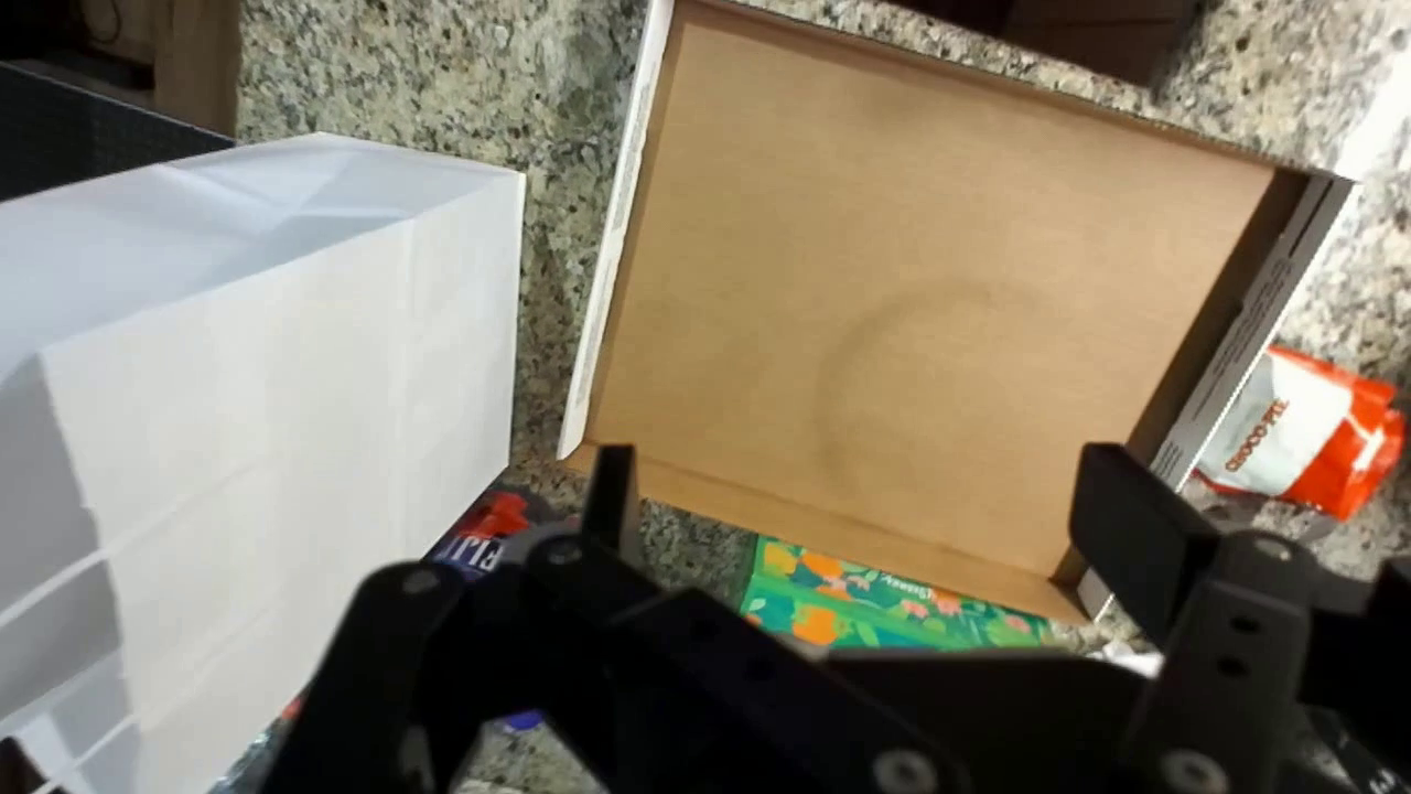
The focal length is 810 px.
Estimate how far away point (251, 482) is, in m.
0.328
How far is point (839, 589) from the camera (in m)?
0.553
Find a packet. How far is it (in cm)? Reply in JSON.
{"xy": [1299, 433], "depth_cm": 48.8}
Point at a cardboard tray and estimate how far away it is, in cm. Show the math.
Location: (905, 276)
Edge pixels: (607, 225), (1225, 407)
Size in pixels = √((1225 − 607)² + (407 − 225)²) = 644 px
True size ≈ 40.2 cm
Distance = focal length × true size / size in pixels = 810 × 40.2 / 644 = 50.6 cm
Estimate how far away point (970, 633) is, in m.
0.552
